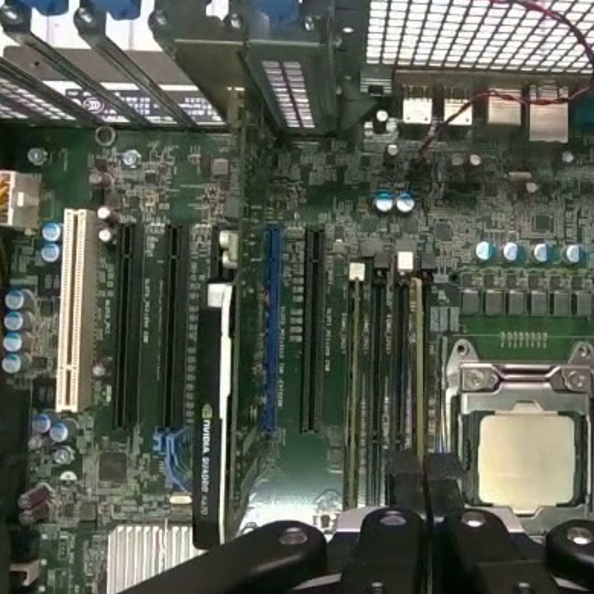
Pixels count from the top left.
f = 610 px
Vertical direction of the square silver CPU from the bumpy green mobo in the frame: down
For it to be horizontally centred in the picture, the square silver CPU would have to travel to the left.
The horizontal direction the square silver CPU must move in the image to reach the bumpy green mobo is left.
